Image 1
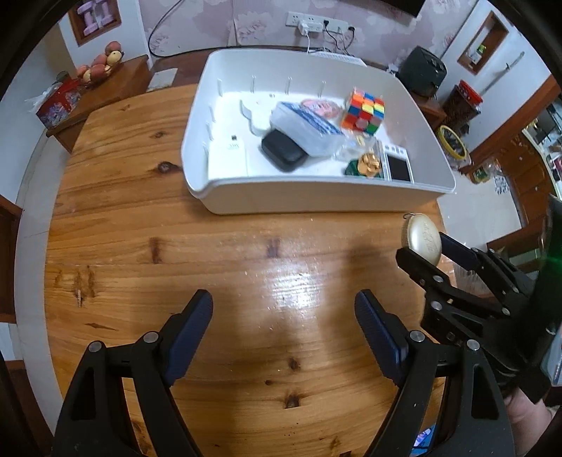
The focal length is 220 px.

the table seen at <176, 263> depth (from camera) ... 0.21 m
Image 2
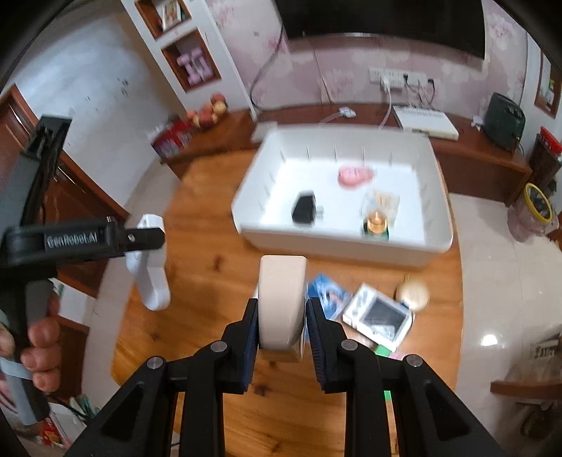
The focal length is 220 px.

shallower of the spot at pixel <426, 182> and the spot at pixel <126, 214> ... the spot at pixel <426, 182>
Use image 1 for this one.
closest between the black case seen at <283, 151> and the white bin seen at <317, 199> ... the white bin
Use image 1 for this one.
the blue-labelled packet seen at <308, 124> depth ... 0.22 m
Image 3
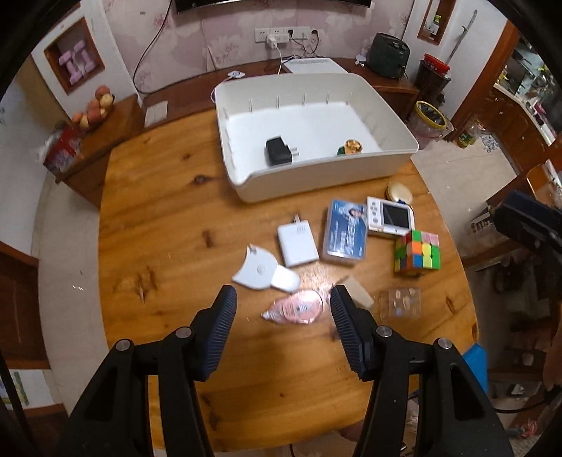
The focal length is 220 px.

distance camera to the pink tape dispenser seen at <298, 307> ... 0.26 m
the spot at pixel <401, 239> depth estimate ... 0.29 m
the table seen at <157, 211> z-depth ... 0.32 m
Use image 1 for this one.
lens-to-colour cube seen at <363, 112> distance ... 0.26 m
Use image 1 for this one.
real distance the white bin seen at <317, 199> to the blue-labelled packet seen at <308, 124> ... 0.09 m
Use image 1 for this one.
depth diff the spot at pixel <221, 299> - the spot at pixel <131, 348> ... 0.15 m
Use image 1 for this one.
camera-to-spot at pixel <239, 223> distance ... 0.24 m
